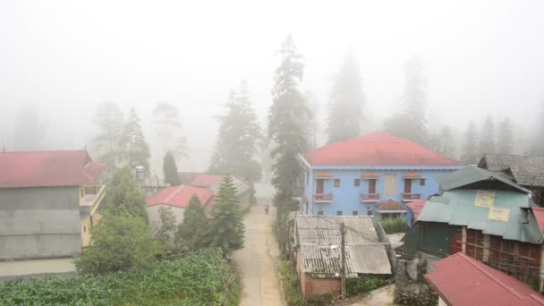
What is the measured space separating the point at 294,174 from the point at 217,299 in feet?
63.4

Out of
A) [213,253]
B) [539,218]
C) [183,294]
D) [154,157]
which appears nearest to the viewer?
[539,218]

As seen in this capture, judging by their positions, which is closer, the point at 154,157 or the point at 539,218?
the point at 539,218

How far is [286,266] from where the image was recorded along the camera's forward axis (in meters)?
28.6

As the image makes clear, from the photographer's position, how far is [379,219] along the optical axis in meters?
31.8

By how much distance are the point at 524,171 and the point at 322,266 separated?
15816 millimetres

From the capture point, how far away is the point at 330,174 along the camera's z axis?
112ft

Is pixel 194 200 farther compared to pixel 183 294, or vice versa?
pixel 194 200

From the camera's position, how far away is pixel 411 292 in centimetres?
2034

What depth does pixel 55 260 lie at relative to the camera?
27.2 metres

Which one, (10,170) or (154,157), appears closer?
(10,170)

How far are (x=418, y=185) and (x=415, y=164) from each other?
6.12ft

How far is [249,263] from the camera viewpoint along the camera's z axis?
30.3m

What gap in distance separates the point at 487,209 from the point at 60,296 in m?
21.3

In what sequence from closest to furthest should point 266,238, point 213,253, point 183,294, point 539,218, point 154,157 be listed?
point 539,218 < point 183,294 < point 213,253 < point 266,238 < point 154,157

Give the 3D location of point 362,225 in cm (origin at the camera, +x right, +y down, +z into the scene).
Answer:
(543, 430, 2530)

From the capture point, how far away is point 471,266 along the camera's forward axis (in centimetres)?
1633

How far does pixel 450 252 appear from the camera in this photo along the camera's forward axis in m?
21.4

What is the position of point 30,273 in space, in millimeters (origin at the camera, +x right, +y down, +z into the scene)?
(-14865, 7419, 26094)

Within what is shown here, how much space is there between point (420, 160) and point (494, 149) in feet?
92.0

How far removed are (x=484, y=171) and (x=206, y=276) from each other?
1635cm

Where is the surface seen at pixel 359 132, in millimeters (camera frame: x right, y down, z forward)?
(11439, -2640, 55500)

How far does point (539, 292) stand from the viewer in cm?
1739
